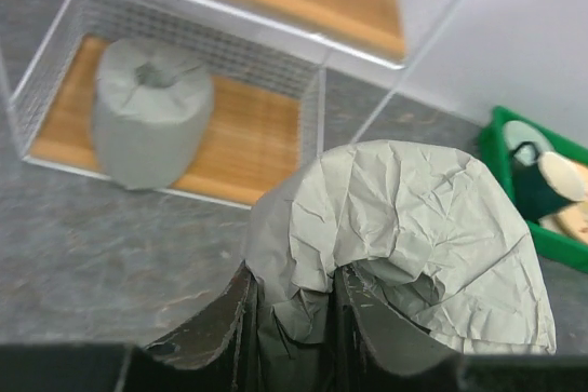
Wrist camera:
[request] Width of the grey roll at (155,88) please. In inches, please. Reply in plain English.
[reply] A grasp on the grey roll at (155,88) requires a jaw opening of about 4.1in.
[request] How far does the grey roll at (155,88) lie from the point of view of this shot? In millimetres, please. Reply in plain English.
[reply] Looking through the camera, the grey roll at (155,88) is about 379mm away.
